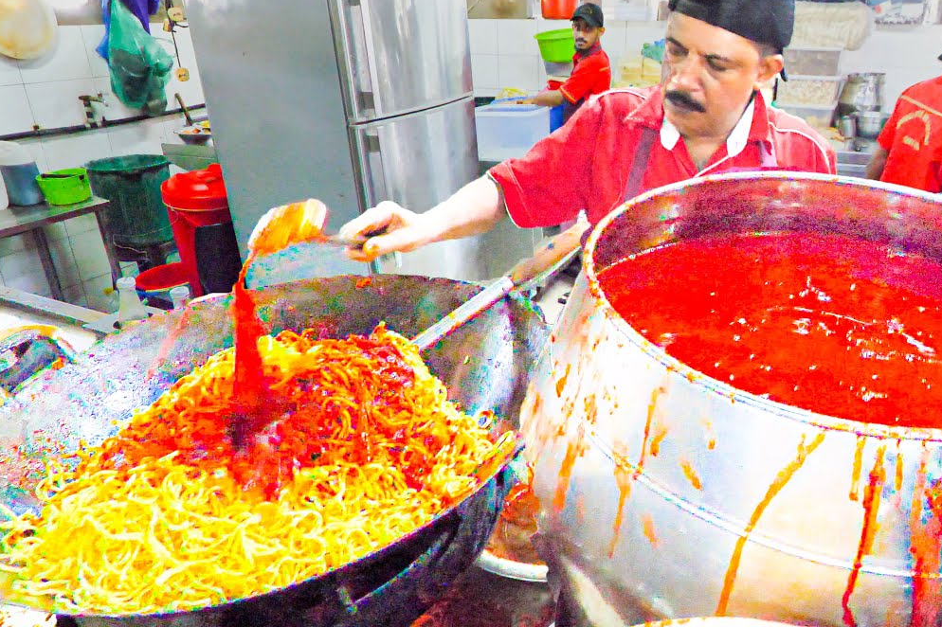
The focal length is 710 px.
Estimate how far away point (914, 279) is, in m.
0.606
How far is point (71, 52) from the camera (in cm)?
255.5
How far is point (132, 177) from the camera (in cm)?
248.9
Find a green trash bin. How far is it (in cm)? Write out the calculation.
Location: (133, 198)
Edge pixels: (118, 156), (150, 245)
Size in pixels = √((150 − 118)² + (245 − 156)²) = 95 px
Physical size ≈ 33.7 cm
Depth = focal length × physical size ÷ size in pixels = 710 × 33.7 ÷ 95 = 251.9 cm
